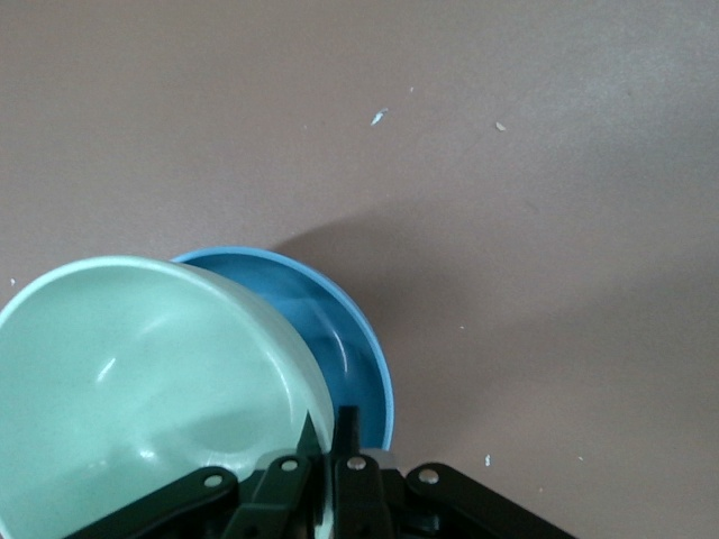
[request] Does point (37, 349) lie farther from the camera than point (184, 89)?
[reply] no
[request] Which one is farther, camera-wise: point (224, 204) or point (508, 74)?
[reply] My answer is point (224, 204).
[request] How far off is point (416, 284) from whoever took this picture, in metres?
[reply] It's about 0.217 m away.
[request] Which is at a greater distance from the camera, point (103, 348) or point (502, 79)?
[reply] I'd go with point (502, 79).
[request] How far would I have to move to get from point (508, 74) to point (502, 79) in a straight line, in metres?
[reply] I'd say 0.003 m.
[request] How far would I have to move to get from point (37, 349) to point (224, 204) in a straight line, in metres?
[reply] approx 0.110 m
